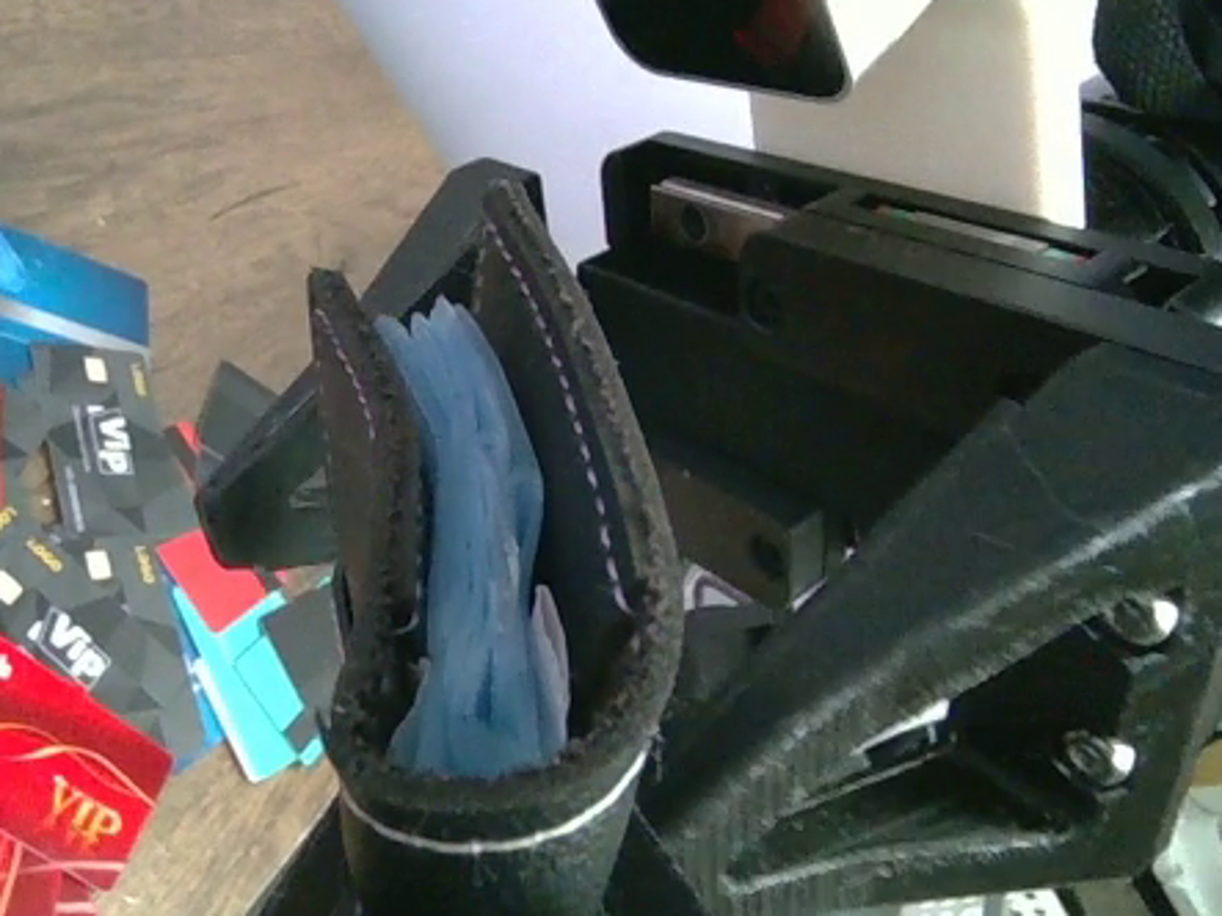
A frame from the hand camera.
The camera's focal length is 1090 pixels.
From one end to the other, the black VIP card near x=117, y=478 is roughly 3.3 in.
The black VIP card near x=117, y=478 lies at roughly 17.4 in from the camera.
